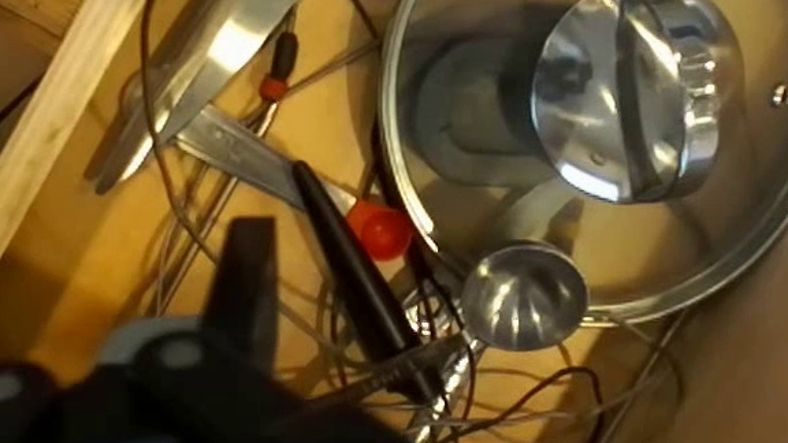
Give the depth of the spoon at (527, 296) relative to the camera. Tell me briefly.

The camera sees the spoon at (527, 296) at a depth of 333 mm.

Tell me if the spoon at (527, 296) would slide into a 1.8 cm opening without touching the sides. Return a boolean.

False

